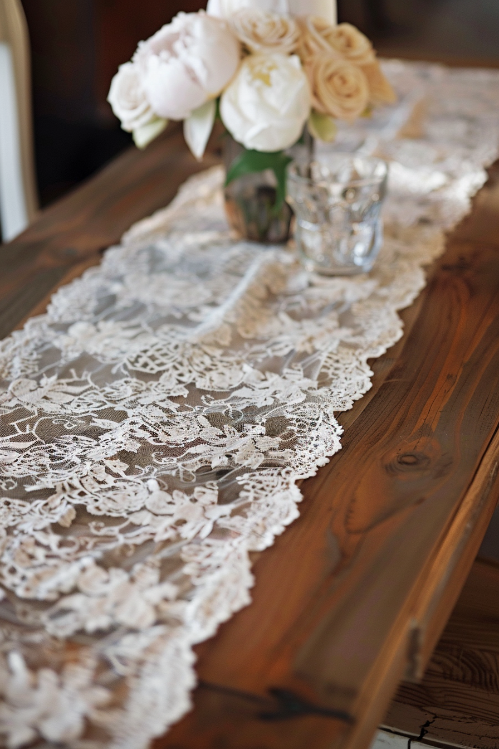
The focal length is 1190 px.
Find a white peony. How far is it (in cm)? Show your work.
Location: (187, 63)
Edge pixels: (150, 104), (224, 21)
Span in pixels = sqrt((224 - 150)^2 + (104 - 21)^2) = 111 px
True span: about 8.5 cm
Depth = focal length * true span / span in pixels = 1190 * 8.5 / 111 = 91.1 cm
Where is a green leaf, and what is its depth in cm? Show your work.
Location: (261, 165)
Edge pixels: (234, 159), (285, 179)
Span in pixels = sqrt((285 - 234)^2 + (179 - 159)^2) = 55 px
True span: about 4.4 cm
Depth = focal length * true span / span in pixels = 1190 * 4.4 / 55 = 95.2 cm
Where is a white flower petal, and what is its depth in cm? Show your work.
Location: (200, 128)
Edge pixels: (192, 154), (207, 101)
Span in pixels = sqrt((207 - 192)^2 + (154 - 101)^2) = 55 px
True span: about 4.4 cm
Depth = focal length * true span / span in pixels = 1190 * 4.4 / 55 = 95.2 cm
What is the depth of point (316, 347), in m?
0.867
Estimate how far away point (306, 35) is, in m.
0.933
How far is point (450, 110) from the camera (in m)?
1.299
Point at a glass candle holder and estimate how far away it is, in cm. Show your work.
Location: (338, 212)
Edge pixels: (338, 154), (338, 275)
Span in pixels = 275 - 154 = 121 px
True span: about 9.7 cm
Depth = focal length * true span / span in pixels = 1190 * 9.7 / 121 = 95.4 cm
